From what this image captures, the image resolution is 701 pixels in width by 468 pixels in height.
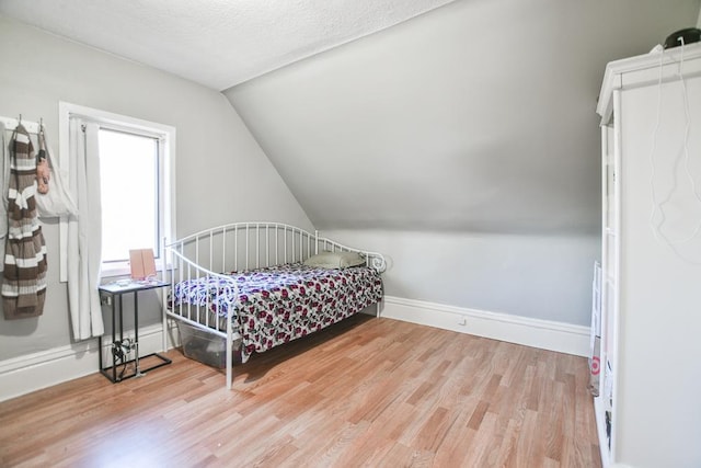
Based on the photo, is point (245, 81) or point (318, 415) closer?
point (318, 415)

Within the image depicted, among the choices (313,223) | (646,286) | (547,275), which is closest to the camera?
(646,286)

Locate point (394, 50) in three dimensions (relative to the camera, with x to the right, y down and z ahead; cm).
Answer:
(29, -121, 221)

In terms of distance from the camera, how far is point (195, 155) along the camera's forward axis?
9.64 feet

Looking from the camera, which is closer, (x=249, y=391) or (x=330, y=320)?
(x=249, y=391)

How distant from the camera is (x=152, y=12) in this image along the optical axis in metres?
1.89

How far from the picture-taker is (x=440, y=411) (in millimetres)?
1921

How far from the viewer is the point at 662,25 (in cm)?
167

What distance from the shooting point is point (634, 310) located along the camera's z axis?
1.32m

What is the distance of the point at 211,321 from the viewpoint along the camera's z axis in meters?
2.34

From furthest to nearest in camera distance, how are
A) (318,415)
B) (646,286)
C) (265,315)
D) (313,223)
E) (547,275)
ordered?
(313,223) > (547,275) > (265,315) > (318,415) > (646,286)

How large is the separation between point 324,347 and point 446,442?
140 centimetres

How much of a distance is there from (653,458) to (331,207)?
314 centimetres

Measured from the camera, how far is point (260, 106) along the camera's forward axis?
10.2 ft

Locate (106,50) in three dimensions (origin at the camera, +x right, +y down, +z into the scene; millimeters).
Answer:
(-1710, -1284, 2344)

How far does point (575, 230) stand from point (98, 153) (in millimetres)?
3622

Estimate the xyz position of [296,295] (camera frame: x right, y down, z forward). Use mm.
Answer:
(-415, 470, 2559)

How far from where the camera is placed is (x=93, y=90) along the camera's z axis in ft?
7.56

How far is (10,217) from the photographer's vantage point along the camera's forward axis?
1918 millimetres

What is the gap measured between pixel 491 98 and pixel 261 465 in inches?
97.3

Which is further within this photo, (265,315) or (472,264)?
(472,264)

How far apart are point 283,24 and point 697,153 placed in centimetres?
209

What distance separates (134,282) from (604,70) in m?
3.30
